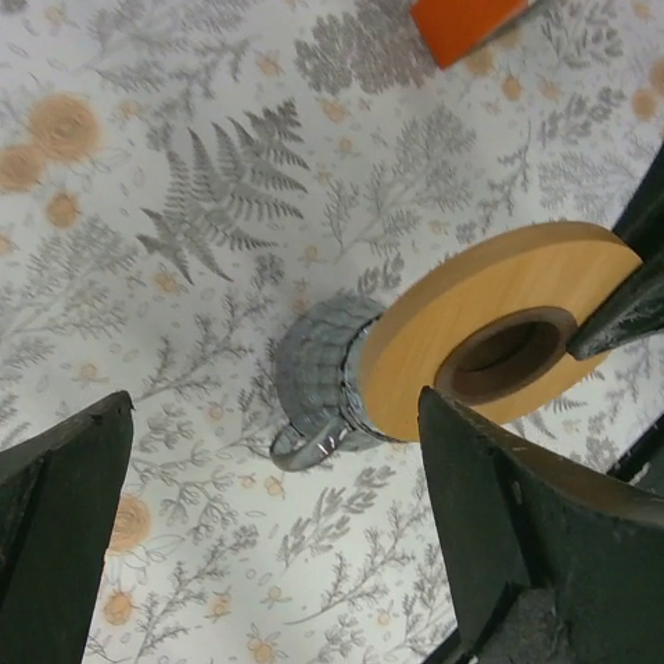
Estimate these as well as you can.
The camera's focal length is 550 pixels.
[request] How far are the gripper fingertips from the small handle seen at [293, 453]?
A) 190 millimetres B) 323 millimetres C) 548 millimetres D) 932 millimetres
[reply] A
